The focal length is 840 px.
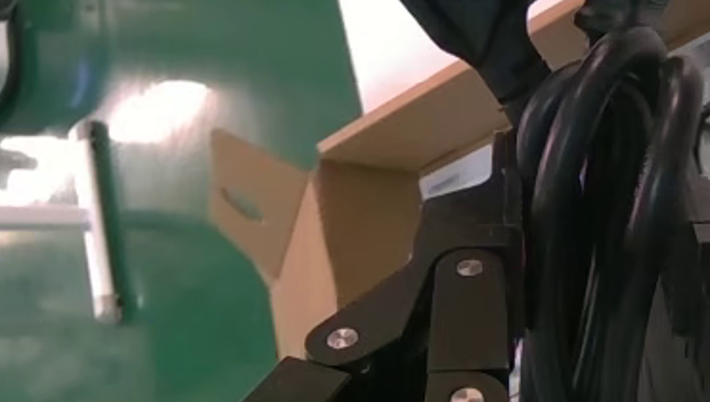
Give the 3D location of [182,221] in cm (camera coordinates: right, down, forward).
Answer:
(-36.8, 4.1, 198.5)

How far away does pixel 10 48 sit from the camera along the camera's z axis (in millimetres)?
2537

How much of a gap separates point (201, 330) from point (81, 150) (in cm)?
61.1

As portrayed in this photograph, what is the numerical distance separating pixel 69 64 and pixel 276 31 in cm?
77.5

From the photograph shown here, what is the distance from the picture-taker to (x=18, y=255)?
8.153 ft

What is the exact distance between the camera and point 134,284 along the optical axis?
2.10 m

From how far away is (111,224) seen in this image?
2.17 meters

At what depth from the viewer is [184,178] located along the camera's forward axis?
78.48 inches

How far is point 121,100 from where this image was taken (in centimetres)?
217.4

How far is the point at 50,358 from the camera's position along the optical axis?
2.33m

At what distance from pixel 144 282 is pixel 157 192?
0.21 m

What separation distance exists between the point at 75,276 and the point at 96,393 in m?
0.30

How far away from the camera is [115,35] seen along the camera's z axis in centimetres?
221.7

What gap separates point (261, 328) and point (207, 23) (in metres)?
0.70

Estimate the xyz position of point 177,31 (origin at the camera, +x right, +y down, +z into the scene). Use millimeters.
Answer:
(-399, -396, 2043)

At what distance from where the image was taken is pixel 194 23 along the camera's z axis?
2.00 metres

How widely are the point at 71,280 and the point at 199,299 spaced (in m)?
0.51

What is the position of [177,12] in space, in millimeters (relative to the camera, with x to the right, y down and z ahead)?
(-401, -442, 2048)
